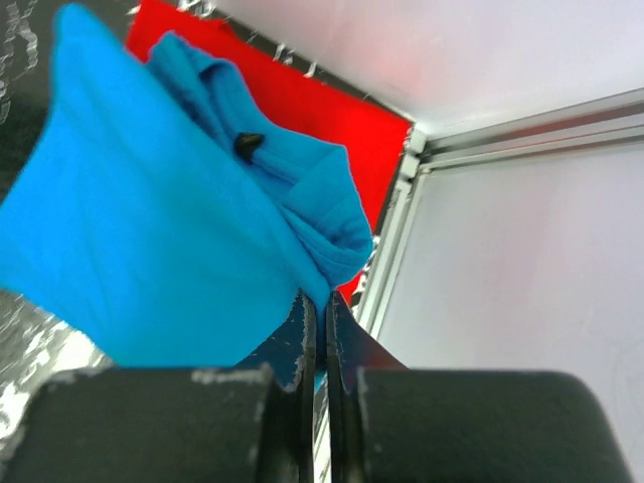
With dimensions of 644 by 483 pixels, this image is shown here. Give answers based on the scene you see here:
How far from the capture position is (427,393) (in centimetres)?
3.3

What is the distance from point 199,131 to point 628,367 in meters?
0.28

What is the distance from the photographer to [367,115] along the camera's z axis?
0.38 meters

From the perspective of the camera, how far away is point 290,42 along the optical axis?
345mm

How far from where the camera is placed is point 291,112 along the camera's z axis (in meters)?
0.35

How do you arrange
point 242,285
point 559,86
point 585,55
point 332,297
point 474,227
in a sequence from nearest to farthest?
1. point 332,297
2. point 242,285
3. point 585,55
4. point 559,86
5. point 474,227

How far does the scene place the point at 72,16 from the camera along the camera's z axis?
187 mm

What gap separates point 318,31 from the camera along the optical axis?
316 millimetres

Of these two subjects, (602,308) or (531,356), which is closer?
(602,308)

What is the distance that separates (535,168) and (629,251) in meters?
0.11

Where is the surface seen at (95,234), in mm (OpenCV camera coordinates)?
(-137, -6, 232)

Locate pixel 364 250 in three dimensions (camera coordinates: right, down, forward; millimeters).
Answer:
(15, 2, 151)

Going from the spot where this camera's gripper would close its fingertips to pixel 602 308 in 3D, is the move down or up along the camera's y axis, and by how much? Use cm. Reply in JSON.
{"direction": "down", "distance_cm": 2.2}

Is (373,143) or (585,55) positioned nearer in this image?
(585,55)

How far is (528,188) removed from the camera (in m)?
0.33

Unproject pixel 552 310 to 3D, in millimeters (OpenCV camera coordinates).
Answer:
(165, 47, 285)

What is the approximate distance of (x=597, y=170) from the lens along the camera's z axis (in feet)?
0.94

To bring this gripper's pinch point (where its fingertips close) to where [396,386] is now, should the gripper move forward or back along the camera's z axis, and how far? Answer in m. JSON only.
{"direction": "back", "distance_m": 0.116}

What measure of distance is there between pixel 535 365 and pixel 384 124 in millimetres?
250

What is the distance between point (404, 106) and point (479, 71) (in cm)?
10.4

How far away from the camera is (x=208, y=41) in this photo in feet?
1.03

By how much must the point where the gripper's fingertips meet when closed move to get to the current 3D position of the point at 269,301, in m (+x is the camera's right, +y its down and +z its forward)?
(-0.024, 0.005, 0.027)

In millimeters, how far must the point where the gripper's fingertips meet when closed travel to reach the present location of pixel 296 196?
43

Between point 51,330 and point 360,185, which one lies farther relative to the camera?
point 360,185

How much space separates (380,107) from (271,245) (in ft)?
0.94

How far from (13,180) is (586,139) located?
418 mm

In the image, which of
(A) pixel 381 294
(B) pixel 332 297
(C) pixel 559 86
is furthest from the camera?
(A) pixel 381 294
